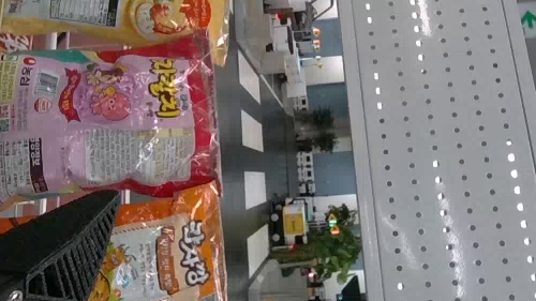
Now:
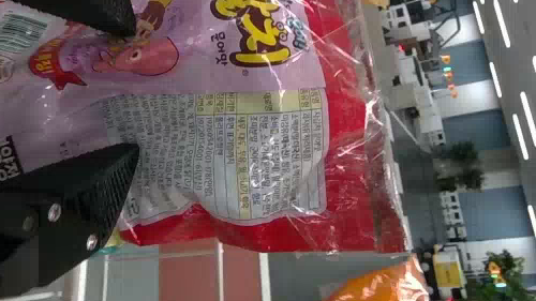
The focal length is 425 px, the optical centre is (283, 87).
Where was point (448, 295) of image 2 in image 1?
[292, 241]
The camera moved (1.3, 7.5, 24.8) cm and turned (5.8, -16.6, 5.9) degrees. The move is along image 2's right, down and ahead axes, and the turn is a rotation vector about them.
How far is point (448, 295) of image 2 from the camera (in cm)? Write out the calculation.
In image 1: (292, 241)
Lens distortion: small
Without the rotation = (292, 241) rotated by (-5.8, 16.6, -5.9) degrees = (443, 294)
Parallax in x = 443 - 448 = -5 px, too small to triangulate
Depth by eye ~ 583.0 cm
